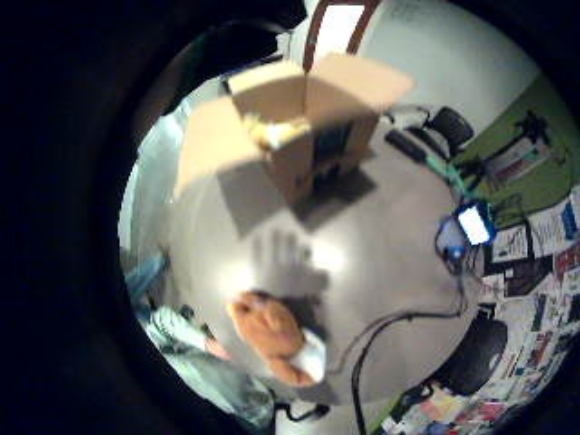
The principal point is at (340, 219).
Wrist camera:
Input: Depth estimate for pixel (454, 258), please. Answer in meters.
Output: The distance from the camera to pixel (454, 258) is 0.325 meters.
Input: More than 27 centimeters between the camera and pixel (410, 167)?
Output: Yes.
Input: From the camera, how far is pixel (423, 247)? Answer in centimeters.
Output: Pixel (423, 247) appears at a camera distance of 33.3 centimeters.
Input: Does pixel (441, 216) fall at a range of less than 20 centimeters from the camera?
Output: No.
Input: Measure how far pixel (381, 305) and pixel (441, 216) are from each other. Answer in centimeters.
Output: Pixel (381, 305) and pixel (441, 216) are 32.0 centimeters apart.
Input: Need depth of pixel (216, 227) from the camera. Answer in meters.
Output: Pixel (216, 227) sits 0.258 meters from the camera.
